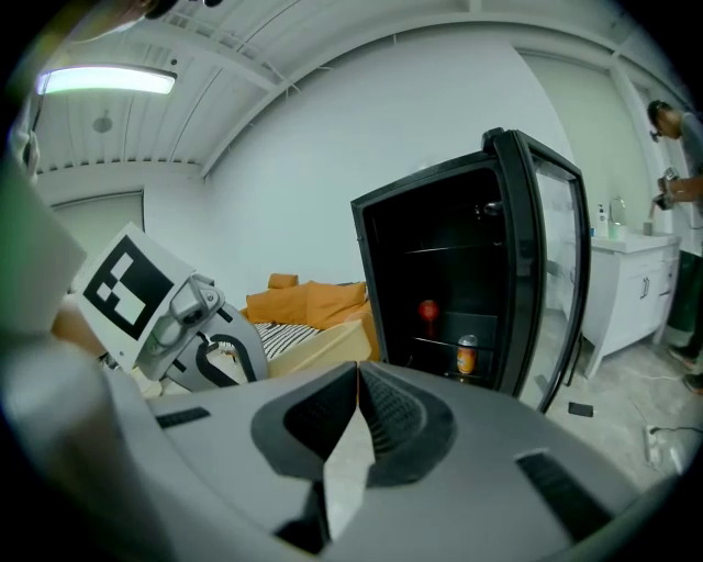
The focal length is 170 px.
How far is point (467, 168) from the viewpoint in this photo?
0.729ft

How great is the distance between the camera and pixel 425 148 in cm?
81.8

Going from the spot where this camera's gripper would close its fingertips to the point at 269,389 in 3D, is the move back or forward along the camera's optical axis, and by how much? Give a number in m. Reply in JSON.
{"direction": "back", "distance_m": 0.044}

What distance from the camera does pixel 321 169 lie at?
3.744 ft

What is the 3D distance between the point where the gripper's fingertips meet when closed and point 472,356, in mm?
523

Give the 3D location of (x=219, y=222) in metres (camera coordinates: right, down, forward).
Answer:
(-1.891, -0.788, 1.867)

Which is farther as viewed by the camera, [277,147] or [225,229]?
[225,229]

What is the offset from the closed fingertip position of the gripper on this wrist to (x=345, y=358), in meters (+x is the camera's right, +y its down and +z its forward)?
(-0.004, 0.043, 0.081)

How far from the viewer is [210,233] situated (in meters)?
2.025

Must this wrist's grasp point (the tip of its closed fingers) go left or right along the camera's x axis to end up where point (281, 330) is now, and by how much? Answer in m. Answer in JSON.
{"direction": "left", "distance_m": 0.589}

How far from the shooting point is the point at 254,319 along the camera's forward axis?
156.7 centimetres

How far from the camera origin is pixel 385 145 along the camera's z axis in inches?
35.94

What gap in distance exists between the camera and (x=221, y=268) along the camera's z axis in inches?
79.44

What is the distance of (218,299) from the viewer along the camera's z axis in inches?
4.93

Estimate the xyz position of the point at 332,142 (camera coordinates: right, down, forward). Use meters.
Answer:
(-0.173, -1.045, 1.052)

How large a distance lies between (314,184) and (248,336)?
1336mm

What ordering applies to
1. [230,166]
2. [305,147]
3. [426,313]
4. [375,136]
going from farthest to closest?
1. [230,166]
2. [305,147]
3. [375,136]
4. [426,313]

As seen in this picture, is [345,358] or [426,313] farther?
[426,313]

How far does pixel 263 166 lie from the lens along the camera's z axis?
4.500 ft

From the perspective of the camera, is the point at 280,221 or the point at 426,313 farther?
the point at 280,221

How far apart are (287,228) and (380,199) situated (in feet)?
4.097

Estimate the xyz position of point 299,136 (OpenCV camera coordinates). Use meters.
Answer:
(-0.487, -1.248, 1.151)

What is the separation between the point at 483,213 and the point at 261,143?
6.855 ft

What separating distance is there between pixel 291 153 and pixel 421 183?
58.38 inches

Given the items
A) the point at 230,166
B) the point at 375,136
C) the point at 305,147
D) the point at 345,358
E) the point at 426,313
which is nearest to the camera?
the point at 345,358

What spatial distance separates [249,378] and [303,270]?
4.346 feet

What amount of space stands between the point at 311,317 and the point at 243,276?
1233mm
